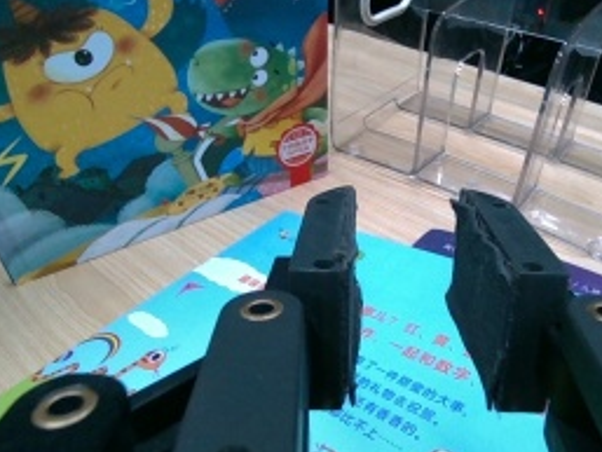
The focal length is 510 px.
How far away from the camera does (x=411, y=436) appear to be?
172mm

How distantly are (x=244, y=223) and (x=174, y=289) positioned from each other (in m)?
0.079

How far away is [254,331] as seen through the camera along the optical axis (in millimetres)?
68

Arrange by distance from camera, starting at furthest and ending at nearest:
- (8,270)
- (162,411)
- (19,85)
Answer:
(8,270)
(19,85)
(162,411)

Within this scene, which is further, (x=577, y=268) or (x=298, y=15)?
(x=298, y=15)

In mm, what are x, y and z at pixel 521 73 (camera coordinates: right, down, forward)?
(831, -576, 1820)

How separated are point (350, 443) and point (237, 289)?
0.127 m

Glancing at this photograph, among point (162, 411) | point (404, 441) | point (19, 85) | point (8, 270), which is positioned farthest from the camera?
point (8, 270)

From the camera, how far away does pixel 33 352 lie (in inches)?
11.15

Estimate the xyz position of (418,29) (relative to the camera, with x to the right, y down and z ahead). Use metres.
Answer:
(0.106, -0.178, 0.447)

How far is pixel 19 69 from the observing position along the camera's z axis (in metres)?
0.267

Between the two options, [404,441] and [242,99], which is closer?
[404,441]

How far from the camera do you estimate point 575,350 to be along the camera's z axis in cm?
6.5

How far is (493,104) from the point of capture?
1.584ft

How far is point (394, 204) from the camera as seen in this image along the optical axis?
0.366 metres

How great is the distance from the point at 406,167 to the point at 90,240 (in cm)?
23.1

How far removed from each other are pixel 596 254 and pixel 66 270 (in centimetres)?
33.6

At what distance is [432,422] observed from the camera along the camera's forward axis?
17.5 centimetres

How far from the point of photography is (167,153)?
328 millimetres

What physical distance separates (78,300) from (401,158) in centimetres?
25.3

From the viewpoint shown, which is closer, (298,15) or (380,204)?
(298,15)

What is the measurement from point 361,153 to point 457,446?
0.940 ft

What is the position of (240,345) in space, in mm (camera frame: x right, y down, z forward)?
(-7, 15, 65)
